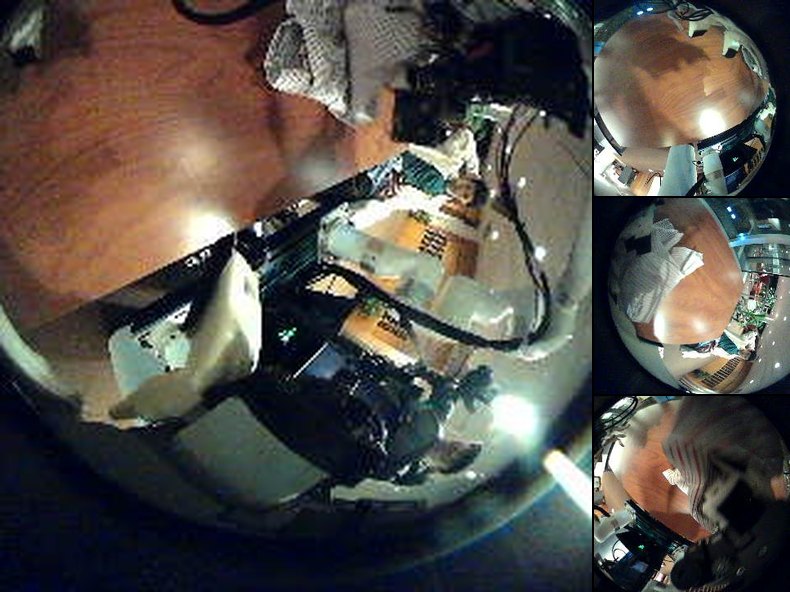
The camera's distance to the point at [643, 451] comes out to 15.3 cm.
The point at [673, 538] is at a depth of 28.5 cm.
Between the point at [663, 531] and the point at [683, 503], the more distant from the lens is the point at [663, 531].
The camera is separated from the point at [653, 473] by 16.8 cm.
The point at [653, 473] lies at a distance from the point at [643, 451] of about 11.3 cm.
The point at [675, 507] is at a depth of 18.3 cm.
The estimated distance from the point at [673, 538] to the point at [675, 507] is 23.4 cm.
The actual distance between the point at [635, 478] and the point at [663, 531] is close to 30.7 cm.
